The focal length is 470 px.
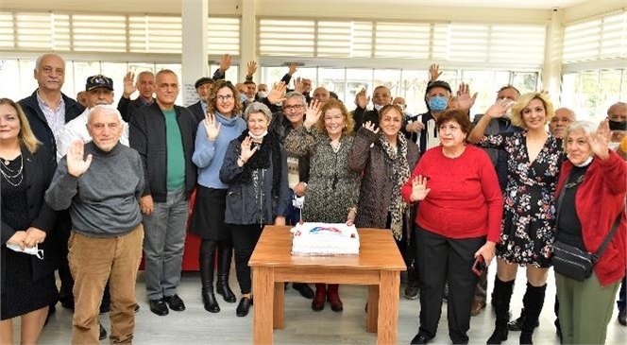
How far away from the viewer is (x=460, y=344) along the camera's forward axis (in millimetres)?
2961

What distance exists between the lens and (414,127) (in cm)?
378

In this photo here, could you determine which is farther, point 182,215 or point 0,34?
point 0,34

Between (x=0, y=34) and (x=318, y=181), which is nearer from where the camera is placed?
(x=318, y=181)

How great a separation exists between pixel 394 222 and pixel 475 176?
0.80m

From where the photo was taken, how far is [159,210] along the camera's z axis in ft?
10.6

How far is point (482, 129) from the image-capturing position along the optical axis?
2984 millimetres

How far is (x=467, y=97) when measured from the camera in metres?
3.39

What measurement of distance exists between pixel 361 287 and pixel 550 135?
76.9 inches

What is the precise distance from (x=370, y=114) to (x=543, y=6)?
5.71 m

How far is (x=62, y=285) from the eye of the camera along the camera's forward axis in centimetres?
338

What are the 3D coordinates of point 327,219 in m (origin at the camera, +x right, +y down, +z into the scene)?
(0.09, 0.31, 3.15)

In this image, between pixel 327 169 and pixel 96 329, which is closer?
pixel 96 329

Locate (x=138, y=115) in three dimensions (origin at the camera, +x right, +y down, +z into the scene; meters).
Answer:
(-1.18, -0.38, 3.20)

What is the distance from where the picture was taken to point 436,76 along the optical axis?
182 inches

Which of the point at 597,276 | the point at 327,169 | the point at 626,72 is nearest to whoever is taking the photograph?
the point at 597,276

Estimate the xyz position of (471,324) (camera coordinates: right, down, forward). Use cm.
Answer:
(111, 107, 333)

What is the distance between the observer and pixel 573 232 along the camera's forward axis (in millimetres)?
2420

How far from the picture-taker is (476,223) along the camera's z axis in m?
2.74

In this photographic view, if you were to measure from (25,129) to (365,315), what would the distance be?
2.45 m

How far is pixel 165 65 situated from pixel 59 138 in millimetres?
6413

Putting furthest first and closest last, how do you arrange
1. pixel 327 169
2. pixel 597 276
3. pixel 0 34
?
pixel 0 34 → pixel 327 169 → pixel 597 276

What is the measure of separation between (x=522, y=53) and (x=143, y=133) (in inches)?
318
